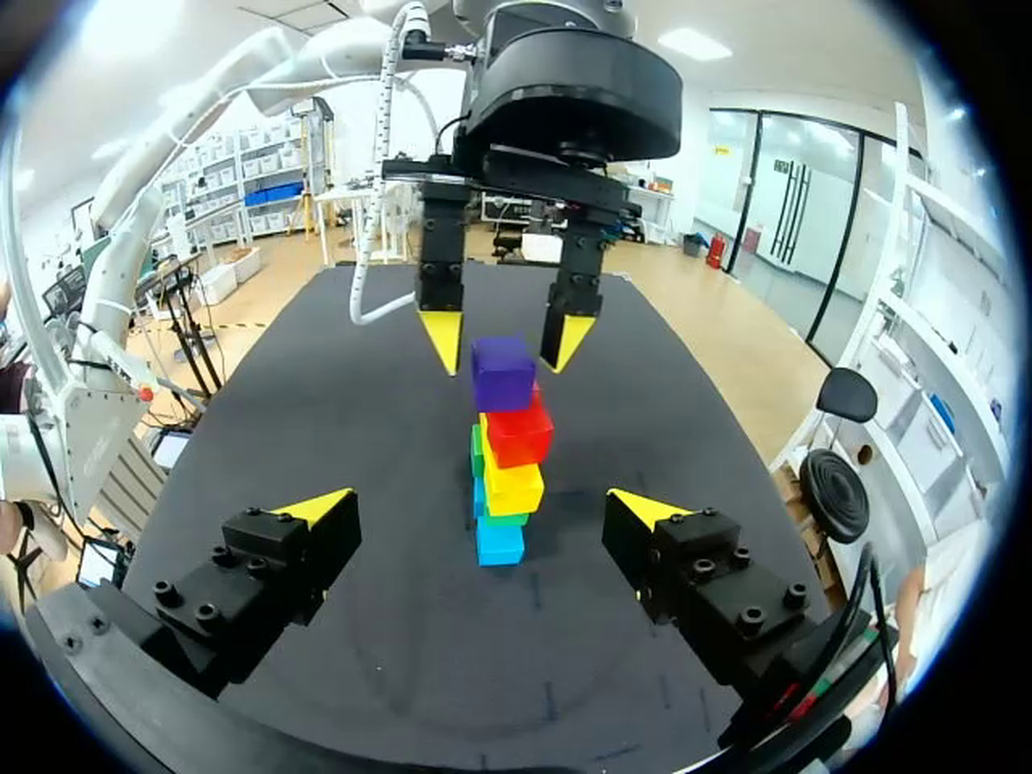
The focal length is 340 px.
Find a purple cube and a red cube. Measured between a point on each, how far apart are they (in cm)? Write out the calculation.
Purple cube: at (503, 363), depth ≈ 18.0 cm
Red cube: at (518, 434), depth ≈ 18.5 cm
Difference across the image ≈ 3.9 cm
Depth difference = 18.5 − 18.0 = 0.5 cm
Total distance = √(difference across the image² + depth difference²) = √(3.9² + 0.5²) = 3.9 cm
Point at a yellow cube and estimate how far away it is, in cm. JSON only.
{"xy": [513, 487], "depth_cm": 19.2}
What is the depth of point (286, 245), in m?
3.228
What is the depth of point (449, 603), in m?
0.200
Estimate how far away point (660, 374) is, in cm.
43.1
